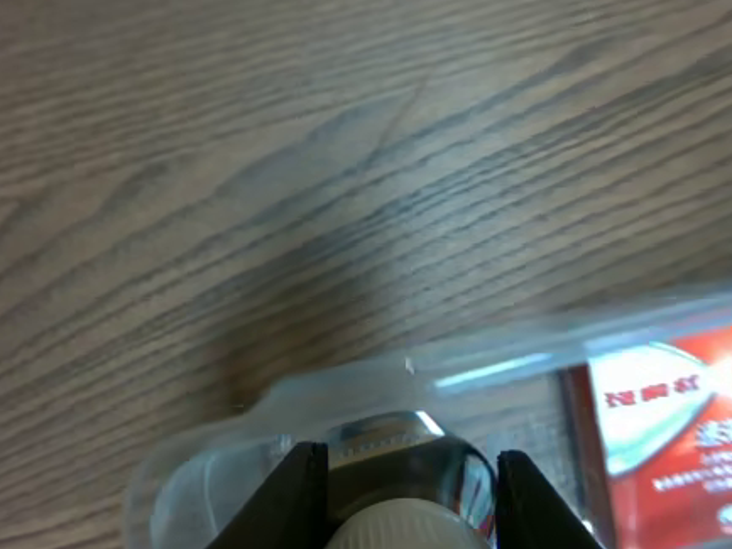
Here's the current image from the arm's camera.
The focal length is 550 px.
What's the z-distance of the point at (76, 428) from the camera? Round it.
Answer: The point at (76, 428) appears at a camera distance of 22 centimetres.
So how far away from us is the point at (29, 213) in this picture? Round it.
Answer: The distance between the lens and the point at (29, 213) is 22 centimetres.
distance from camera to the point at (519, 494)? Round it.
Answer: The image puts the point at (519, 494) at a depth of 7 centimetres.
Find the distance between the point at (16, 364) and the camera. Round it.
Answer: The point at (16, 364) has a depth from the camera of 22 centimetres.
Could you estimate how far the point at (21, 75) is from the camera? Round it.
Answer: Along the camera's viewing axis, the point at (21, 75) is 22 centimetres out.
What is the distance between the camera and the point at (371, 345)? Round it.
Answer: The point at (371, 345) lies at roughly 22 centimetres from the camera.
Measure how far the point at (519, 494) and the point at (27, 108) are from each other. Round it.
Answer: Going straight from the point at (519, 494) to the point at (27, 108) covers 23 centimetres.
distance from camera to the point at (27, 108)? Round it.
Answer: Judging by eye, the point at (27, 108) is 22 centimetres from the camera.
